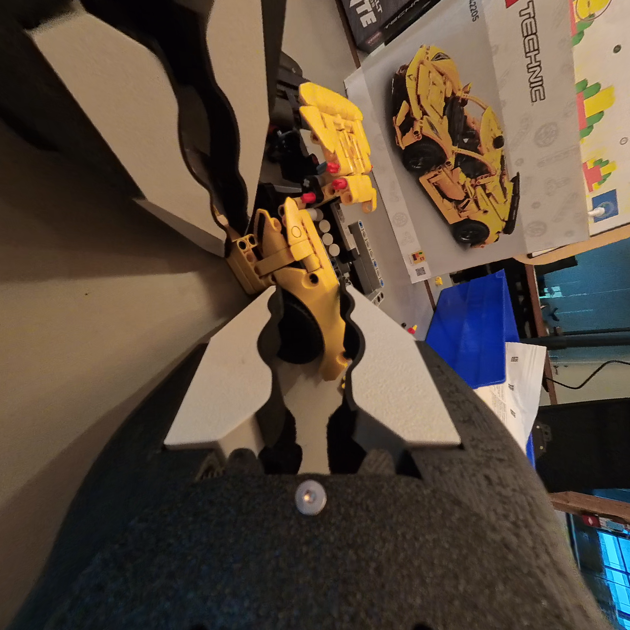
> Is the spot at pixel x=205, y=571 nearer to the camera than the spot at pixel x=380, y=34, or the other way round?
the spot at pixel x=205, y=571
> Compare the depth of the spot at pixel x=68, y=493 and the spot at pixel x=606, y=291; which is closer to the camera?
the spot at pixel x=68, y=493
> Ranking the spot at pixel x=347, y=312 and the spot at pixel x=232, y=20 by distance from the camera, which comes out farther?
the spot at pixel x=347, y=312
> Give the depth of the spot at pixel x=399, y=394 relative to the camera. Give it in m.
0.074 m
